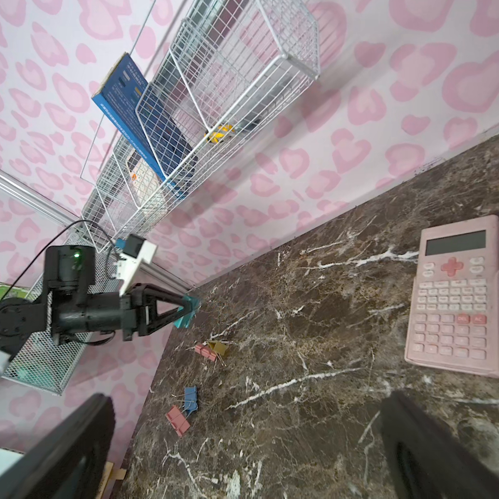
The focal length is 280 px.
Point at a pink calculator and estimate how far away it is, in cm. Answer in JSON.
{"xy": [454, 337], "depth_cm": 27.7}
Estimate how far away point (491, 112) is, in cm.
38.4
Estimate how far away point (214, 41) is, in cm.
39.0
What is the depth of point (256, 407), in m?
0.46
